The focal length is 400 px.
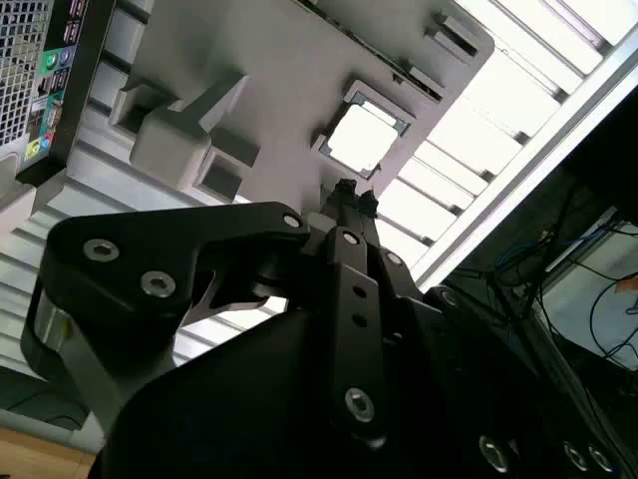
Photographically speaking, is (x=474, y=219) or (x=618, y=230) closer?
(x=474, y=219)

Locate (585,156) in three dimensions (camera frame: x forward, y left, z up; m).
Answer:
(1.179, -0.808, 0.245)

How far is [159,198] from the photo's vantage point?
356 millimetres

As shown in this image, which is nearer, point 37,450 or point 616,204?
point 37,450

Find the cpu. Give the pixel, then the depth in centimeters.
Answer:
[364,137], 30.1 centimeters

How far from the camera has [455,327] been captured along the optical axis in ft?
0.329

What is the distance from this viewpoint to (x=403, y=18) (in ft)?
0.888

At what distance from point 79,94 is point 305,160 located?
6.92 inches

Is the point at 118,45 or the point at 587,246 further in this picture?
the point at 587,246

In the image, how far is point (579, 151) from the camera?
118.4 centimetres

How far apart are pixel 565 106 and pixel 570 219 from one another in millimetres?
1119

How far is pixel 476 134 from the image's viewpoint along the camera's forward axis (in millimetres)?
320

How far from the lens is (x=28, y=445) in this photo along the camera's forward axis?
0.791 meters

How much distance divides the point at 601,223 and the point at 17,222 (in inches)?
48.35

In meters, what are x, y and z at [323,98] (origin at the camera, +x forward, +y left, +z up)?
(0.300, -0.005, 0.106)

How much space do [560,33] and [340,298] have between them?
30.2cm

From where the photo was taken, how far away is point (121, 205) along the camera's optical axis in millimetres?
361

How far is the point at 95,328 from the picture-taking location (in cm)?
7.2
